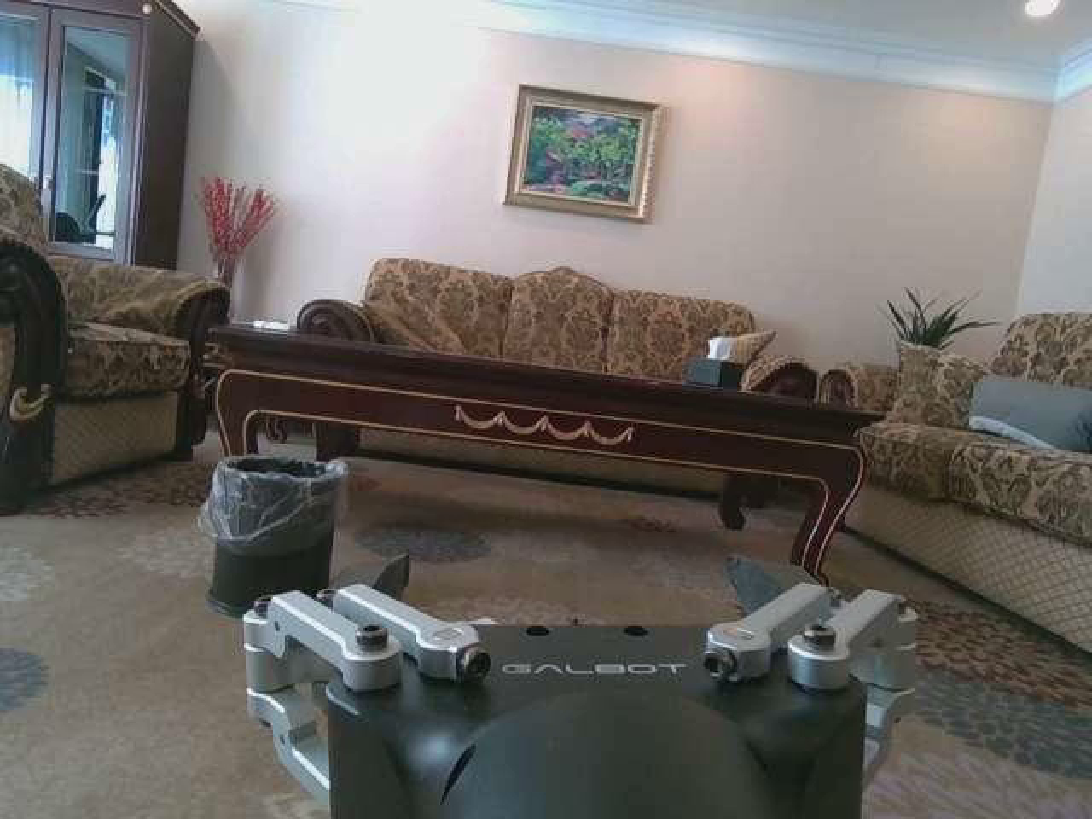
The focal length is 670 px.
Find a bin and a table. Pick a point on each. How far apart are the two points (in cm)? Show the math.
Bin: at (275, 531), depth ≈ 116.7 cm
Table: at (546, 412), depth ≈ 165.4 cm
Gap across the image ≈ 52.7 cm
Depth gap = 165.4 − 116.7 = 48.7 cm
Distance = √(gap across the image² + depth gap²) = √(52.7² + 48.7²) = 71.8 cm
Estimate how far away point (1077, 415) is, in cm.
188.3
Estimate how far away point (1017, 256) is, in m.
3.691
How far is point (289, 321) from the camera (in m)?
3.599
